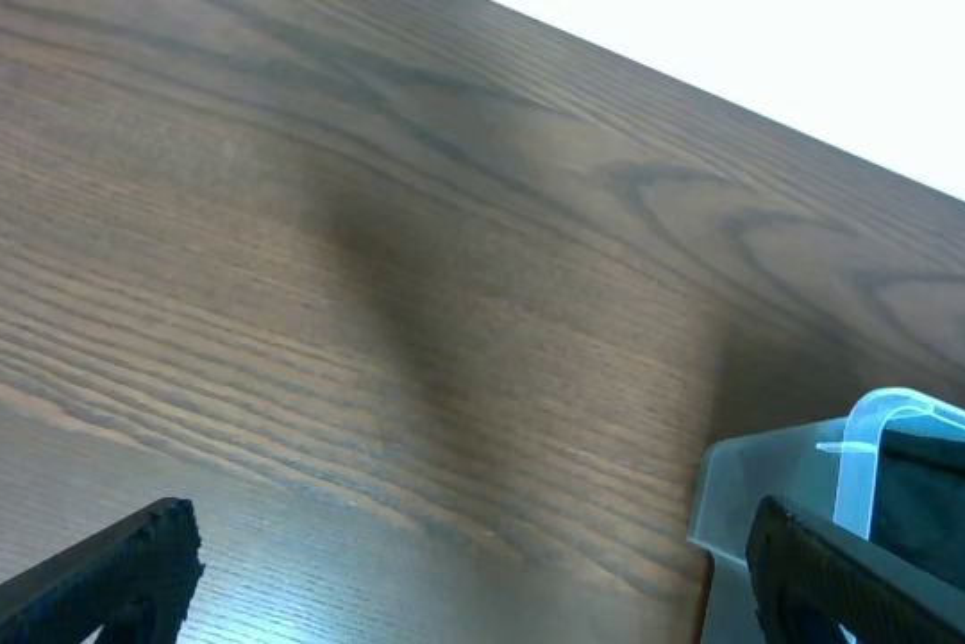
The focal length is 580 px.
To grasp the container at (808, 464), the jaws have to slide right.
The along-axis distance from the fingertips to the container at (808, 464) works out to 14 centimetres.
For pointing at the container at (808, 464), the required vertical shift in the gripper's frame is down.
